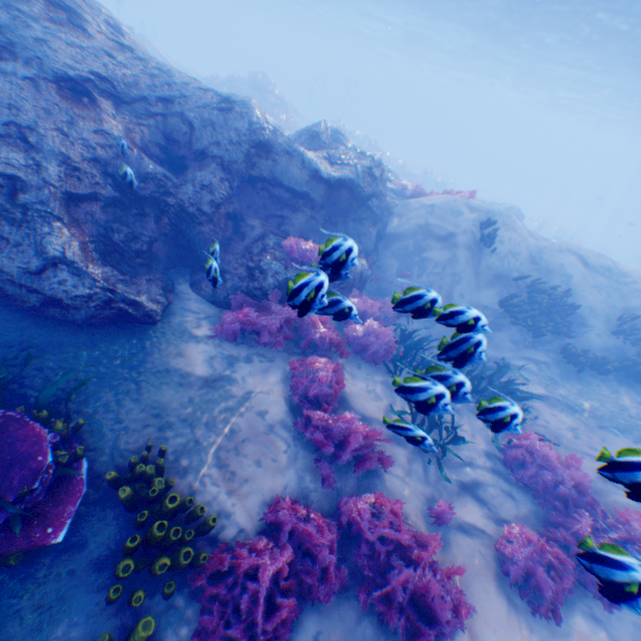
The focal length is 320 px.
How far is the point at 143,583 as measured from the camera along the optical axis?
3.57m

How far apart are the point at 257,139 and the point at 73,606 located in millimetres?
8591

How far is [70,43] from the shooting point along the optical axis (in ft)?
20.0

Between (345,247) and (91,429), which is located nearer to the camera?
(345,247)

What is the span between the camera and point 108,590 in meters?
3.41

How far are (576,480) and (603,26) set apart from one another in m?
27.0

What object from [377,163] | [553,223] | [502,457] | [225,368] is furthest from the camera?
[553,223]

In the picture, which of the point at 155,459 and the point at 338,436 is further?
the point at 338,436

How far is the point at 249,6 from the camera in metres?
54.6

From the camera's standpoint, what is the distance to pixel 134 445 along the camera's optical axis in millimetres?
4340

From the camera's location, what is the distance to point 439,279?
11031 millimetres

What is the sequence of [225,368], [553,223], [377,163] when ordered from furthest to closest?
1. [553,223]
2. [377,163]
3. [225,368]

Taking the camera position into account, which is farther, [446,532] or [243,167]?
[243,167]

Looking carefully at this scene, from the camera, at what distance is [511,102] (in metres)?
55.9

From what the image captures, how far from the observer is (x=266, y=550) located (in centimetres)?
399

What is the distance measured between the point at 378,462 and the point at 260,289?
156 inches

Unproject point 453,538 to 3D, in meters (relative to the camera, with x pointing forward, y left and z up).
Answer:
(5.20, -2.15, -3.53)

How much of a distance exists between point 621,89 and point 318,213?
124 ft

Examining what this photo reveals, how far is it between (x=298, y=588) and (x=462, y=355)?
11.5 feet

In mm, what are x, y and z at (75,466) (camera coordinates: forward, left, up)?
(3742, 2859, -1702)

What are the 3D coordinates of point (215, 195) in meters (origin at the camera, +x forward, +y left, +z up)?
(7.03, 2.30, 2.74)

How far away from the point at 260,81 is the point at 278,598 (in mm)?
32272

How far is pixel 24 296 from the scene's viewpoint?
4801mm
